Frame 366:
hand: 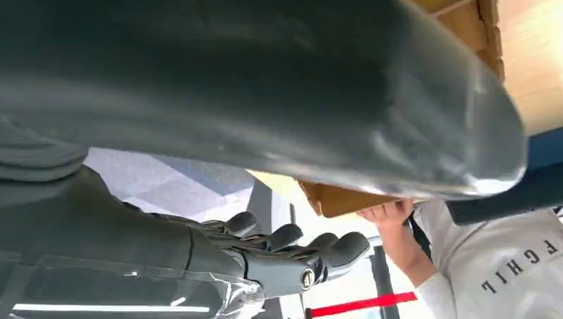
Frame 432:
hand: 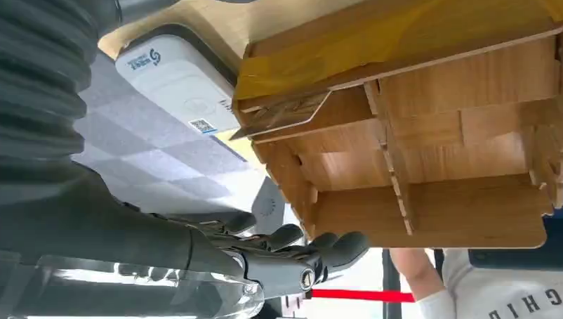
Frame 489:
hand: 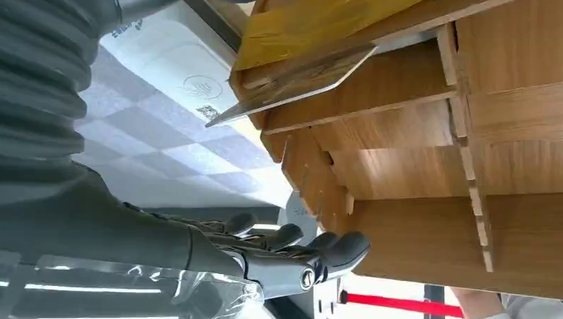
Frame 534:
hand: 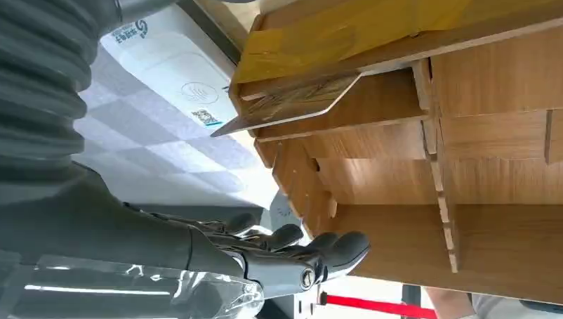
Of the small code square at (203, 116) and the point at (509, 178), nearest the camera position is the point at (509, 178).
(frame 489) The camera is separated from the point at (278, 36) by 16 centimetres.
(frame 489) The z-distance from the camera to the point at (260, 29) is 17 centimetres.
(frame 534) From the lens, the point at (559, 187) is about 18 centimetres away.
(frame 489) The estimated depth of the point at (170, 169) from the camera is 319 centimetres.
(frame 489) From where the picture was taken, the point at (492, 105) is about 15 centimetres away.
